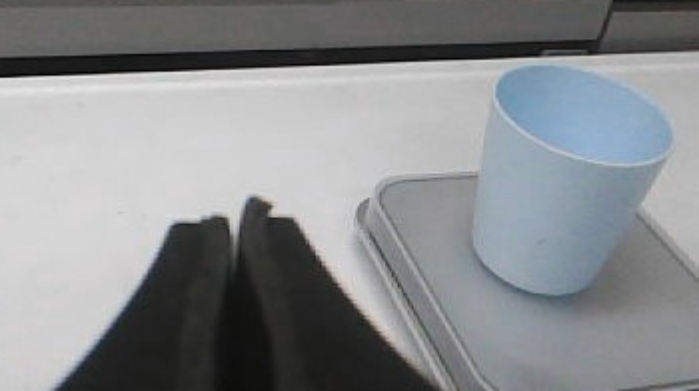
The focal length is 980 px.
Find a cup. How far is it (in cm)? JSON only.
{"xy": [556, 152], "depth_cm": 39.0}
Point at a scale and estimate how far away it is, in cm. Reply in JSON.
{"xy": [626, 382], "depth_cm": 40.2}
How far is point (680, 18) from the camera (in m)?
0.74
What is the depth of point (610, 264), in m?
0.46
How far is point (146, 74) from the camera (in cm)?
63.2
